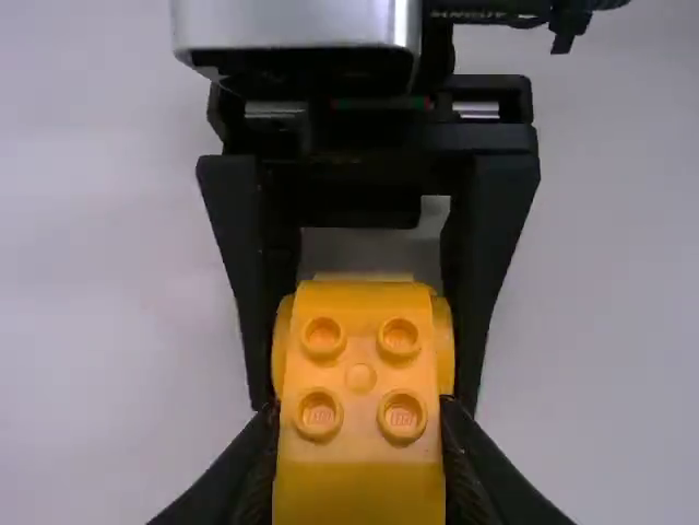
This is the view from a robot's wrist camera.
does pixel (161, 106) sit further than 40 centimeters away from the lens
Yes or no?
no

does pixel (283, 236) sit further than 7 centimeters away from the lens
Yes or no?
yes

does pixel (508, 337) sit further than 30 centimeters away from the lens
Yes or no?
no

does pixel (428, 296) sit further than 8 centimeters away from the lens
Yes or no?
yes

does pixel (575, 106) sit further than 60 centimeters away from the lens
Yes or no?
no

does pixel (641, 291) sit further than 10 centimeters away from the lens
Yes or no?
yes

